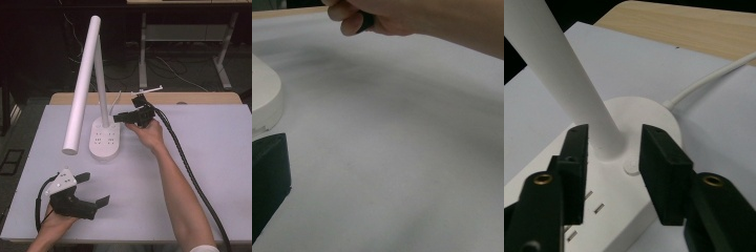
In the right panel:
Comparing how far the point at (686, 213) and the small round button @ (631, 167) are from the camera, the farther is the small round button @ (631, 167).
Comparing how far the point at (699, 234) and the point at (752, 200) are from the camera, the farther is the point at (752, 200).
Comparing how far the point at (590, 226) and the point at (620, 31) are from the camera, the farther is the point at (620, 31).
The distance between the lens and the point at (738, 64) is 22.1 centimetres.
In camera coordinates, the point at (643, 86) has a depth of 24.6 centimetres.
